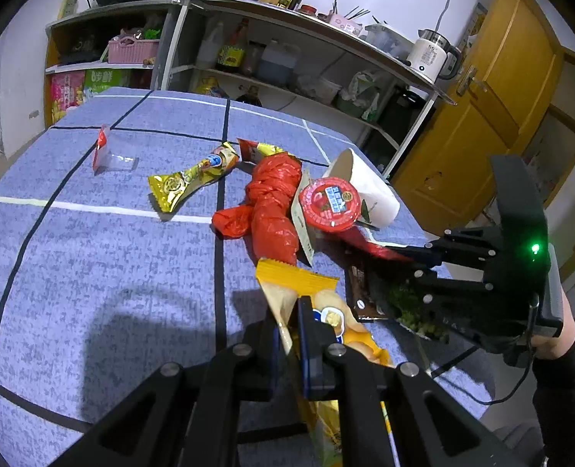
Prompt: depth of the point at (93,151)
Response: 18.5 centimetres

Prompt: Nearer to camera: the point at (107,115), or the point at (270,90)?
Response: the point at (107,115)

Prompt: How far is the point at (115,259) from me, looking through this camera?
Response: 12.8 centimetres

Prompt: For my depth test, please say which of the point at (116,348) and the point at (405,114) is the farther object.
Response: the point at (405,114)

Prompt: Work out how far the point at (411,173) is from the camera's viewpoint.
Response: 106.1 centimetres

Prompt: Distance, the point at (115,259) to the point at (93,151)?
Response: 15.9 centimetres

